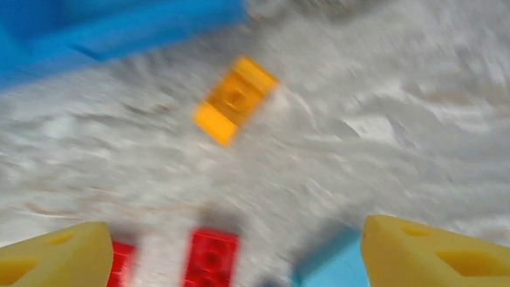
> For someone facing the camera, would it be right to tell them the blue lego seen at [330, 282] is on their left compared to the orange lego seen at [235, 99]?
yes
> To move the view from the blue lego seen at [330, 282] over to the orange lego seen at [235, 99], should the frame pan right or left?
left
